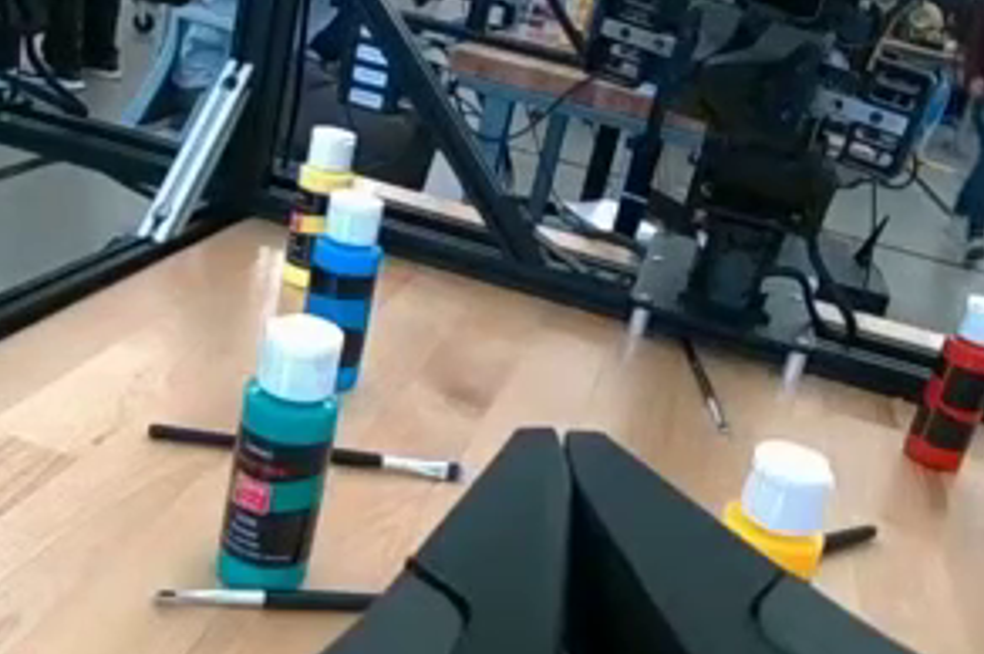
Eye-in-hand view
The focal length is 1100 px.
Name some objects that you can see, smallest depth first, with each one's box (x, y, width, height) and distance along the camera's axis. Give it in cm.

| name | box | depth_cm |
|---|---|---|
| yellow paint bottle | [721, 442, 115, 138] | 35.1 |
| teal paint bottle | [219, 314, 125, 276] | 36.9 |
| blue paint bottle | [307, 189, 77, 202] | 53.9 |
| yellow paint bottle | [283, 125, 74, 168] | 66.9 |

